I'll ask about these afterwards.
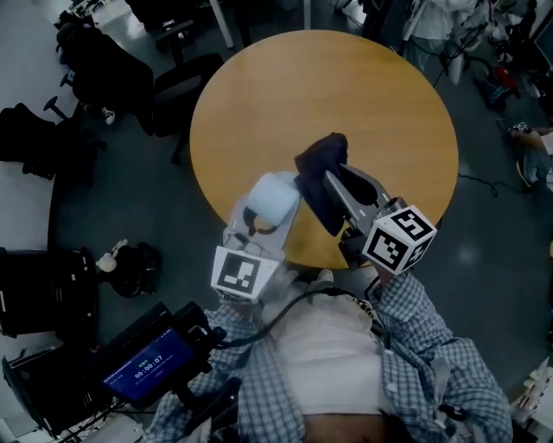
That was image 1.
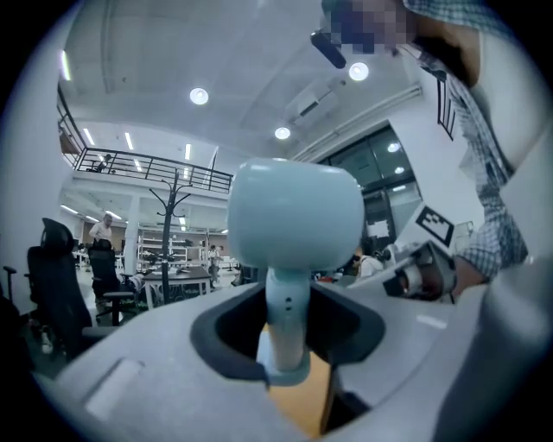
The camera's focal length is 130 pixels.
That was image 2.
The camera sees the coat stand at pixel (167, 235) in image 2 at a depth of 0.8 m.
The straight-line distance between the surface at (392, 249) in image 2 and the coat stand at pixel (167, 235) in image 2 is 1.2 m.
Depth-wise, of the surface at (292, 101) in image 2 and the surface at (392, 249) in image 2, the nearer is the surface at (392, 249) in image 2.
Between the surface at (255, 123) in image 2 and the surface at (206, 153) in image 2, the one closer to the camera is the surface at (255, 123) in image 2.
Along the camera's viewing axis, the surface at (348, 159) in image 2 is 3.7 m out.
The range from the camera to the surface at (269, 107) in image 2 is 3.2 m.
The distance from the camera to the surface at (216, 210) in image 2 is 3.7 m.
